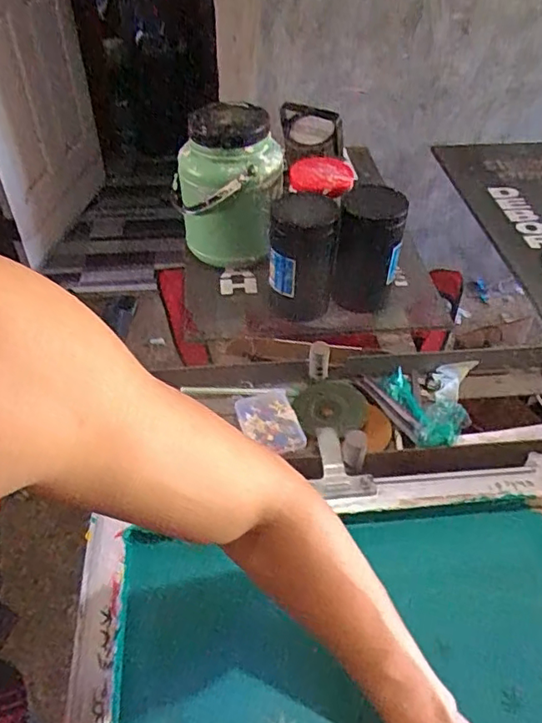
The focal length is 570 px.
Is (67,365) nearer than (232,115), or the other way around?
(67,365)

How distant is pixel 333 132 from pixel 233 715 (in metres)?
1.004

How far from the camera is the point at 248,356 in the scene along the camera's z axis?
2.708 ft

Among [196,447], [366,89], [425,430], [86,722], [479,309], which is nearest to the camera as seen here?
[196,447]

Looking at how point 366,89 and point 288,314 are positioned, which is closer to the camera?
point 288,314

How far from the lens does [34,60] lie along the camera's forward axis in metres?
0.921

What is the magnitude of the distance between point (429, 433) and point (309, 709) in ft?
1.037

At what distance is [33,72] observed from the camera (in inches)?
36.61

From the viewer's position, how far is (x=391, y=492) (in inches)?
24.65

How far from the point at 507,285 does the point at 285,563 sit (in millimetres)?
2212

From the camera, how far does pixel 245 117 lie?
0.863m

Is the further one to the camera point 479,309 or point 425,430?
point 479,309

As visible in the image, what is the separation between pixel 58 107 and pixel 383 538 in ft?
2.769

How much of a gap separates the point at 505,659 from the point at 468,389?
37.0 centimetres

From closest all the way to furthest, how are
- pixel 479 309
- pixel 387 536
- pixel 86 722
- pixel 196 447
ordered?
pixel 196 447 < pixel 86 722 < pixel 387 536 < pixel 479 309

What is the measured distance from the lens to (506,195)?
47.19 inches

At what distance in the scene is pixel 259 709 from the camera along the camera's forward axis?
0.498 meters

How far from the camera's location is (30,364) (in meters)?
0.243

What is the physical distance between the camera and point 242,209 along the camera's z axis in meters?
0.848

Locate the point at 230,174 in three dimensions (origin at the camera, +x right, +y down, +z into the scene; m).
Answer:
(-0.059, -0.271, 0.824)

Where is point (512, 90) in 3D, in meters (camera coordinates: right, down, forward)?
(0.976, -1.094, 2.291)

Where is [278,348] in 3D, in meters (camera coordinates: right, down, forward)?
(0.011, -0.018, 0.797)

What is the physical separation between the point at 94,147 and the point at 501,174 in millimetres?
894
